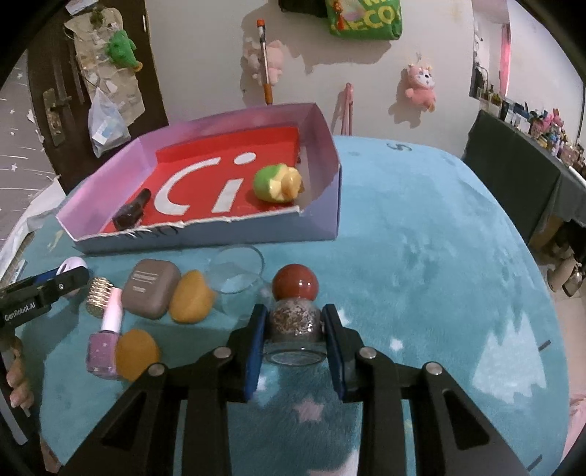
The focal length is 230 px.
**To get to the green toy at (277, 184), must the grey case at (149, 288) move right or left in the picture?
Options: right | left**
right

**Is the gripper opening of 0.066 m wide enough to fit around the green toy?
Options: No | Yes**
Yes

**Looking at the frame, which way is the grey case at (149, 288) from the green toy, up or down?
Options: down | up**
down

